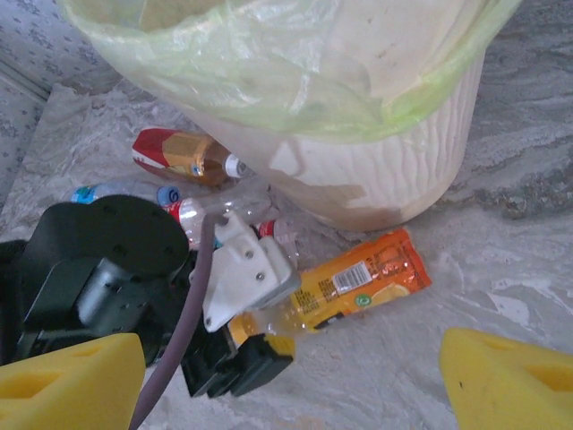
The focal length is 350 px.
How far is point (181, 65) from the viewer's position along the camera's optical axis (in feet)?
0.491

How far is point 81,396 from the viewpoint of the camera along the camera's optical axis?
2.68 inches

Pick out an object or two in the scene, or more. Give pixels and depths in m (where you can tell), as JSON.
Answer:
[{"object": "red-and-orange bottle", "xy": [179, 153], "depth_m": 0.465}, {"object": "bin", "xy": [403, 170], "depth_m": 0.266}, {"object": "red label", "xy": [266, 229]}, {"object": "orange-labelled plastic bottle", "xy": [363, 279], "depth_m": 0.311}]

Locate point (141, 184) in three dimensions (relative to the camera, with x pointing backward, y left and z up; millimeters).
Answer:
(-526, 221, 46)

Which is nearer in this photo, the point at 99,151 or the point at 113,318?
the point at 113,318

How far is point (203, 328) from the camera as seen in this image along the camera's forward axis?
10.17 inches

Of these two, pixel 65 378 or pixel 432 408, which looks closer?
pixel 65 378

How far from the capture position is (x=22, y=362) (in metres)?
0.073

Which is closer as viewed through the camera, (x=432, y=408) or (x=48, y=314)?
(x=48, y=314)

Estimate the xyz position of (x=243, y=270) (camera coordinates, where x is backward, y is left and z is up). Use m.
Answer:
(-0.248, 0.031, -0.039)

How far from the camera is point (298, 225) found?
427mm

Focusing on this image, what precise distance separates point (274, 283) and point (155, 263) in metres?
0.089

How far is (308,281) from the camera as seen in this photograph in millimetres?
332

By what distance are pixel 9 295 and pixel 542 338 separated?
1.267 ft

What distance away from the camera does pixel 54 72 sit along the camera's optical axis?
0.801 metres

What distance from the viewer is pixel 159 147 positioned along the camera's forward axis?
1.584ft

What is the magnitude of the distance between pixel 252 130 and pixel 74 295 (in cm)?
12.6

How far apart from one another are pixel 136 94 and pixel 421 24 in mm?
658
